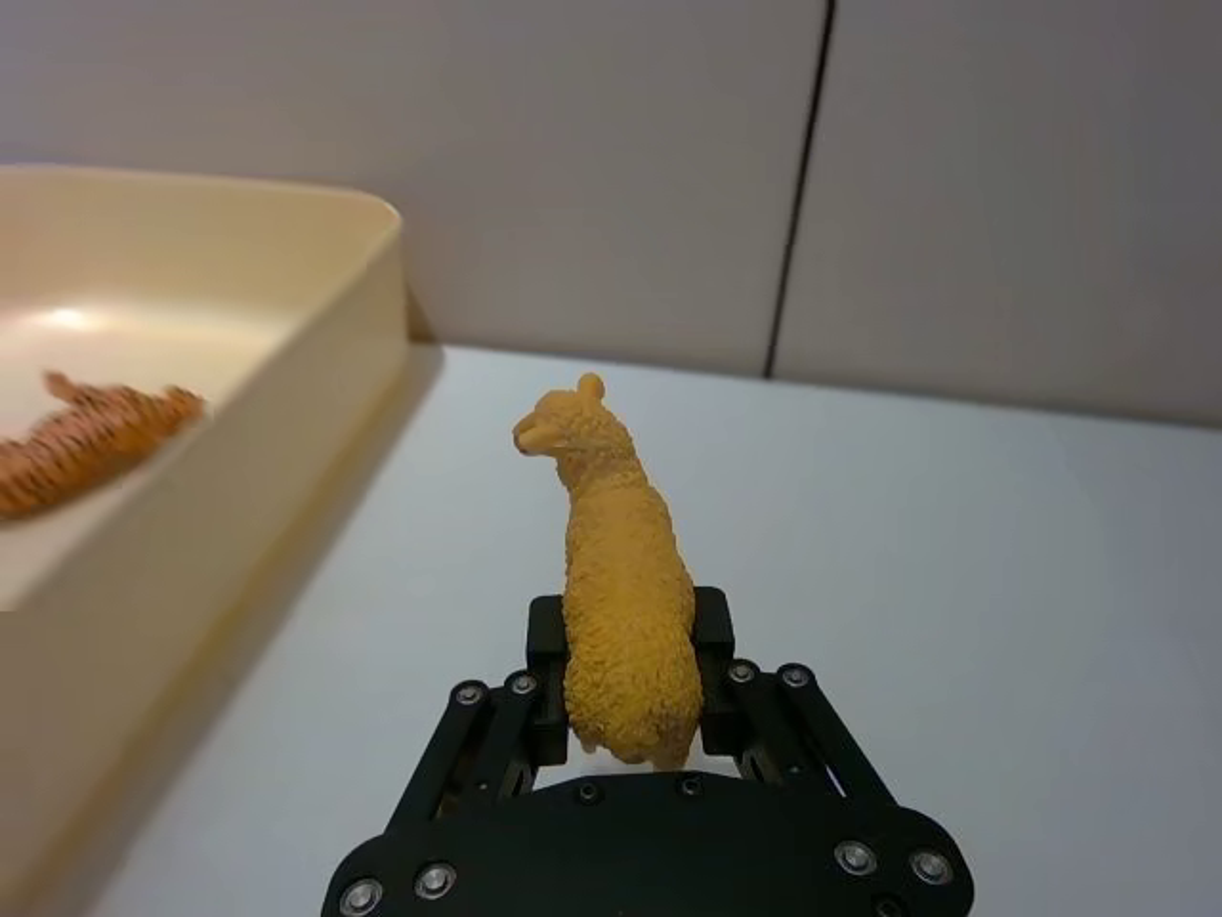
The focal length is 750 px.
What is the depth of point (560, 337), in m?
0.42
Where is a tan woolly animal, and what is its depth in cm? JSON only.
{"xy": [631, 600], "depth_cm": 15.5}
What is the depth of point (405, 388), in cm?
38.3
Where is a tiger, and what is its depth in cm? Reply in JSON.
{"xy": [107, 428], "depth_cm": 30.1}
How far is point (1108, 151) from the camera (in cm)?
32.1
